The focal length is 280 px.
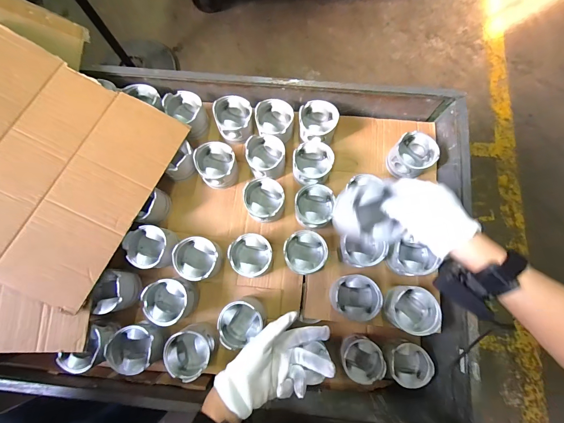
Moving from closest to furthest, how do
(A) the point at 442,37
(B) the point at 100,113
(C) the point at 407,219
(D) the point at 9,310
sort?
1. (C) the point at 407,219
2. (D) the point at 9,310
3. (B) the point at 100,113
4. (A) the point at 442,37

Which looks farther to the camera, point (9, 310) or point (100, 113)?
point (100, 113)

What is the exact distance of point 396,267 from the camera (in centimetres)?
60.3

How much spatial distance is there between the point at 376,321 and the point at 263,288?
0.886 feet

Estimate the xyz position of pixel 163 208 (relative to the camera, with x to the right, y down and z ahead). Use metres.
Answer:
(-0.279, -0.008, 0.653)

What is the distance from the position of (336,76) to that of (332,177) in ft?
3.03

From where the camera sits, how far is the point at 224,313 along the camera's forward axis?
567 mm

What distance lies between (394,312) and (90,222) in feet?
2.14

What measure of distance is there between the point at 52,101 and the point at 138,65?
91.0 centimetres

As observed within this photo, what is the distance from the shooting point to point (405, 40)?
54.81 inches

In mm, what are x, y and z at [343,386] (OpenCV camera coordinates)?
(148, 420, 666)

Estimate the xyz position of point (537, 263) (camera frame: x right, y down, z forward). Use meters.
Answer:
(1.264, 0.257, 1.375)

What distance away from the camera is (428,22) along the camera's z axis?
139.3 centimetres

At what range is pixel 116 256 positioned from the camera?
0.58 meters

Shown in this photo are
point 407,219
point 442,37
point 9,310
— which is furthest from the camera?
point 442,37

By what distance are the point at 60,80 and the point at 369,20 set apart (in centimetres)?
155.4

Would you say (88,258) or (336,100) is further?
(336,100)

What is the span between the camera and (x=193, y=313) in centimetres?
64.4

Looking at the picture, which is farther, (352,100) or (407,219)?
(352,100)

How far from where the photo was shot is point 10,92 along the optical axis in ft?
1.95

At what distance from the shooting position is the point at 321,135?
0.67 meters

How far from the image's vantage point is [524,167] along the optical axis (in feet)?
4.55

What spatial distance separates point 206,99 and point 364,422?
79.3 cm
